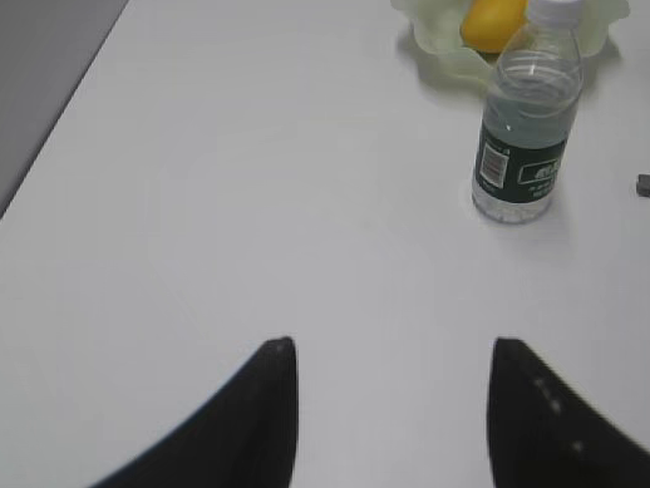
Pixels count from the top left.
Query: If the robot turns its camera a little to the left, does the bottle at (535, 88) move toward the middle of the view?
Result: No
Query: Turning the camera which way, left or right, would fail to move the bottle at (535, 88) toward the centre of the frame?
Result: Left
